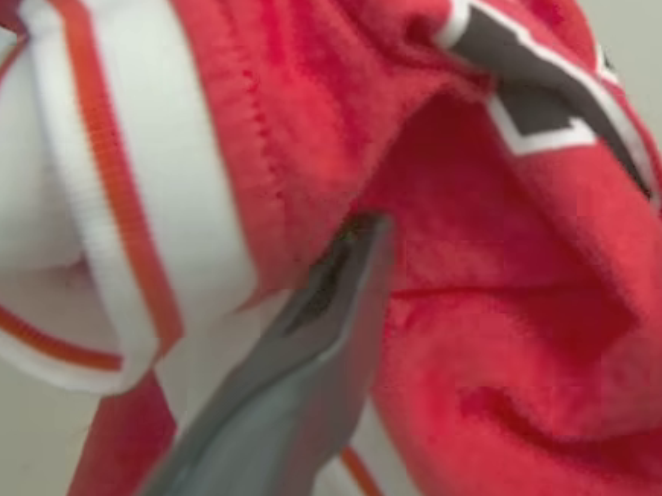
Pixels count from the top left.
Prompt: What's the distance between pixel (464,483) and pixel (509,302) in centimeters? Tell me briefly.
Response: About 2.6 centimeters apart.

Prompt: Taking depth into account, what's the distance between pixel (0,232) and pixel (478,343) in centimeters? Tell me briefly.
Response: approx 6.4 centimeters

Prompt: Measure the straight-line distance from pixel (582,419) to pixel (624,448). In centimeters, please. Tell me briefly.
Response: Best guess: 1.0 centimeters.

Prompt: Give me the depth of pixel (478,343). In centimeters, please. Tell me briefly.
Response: Roughly 10.8 centimeters.

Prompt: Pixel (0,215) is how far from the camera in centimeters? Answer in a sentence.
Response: The camera is 10.8 centimeters from pixel (0,215).

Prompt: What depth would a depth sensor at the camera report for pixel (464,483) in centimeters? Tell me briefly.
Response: 10.4 centimeters, roughly.

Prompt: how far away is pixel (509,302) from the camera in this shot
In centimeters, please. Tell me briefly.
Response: About 10.9 centimeters from the camera.

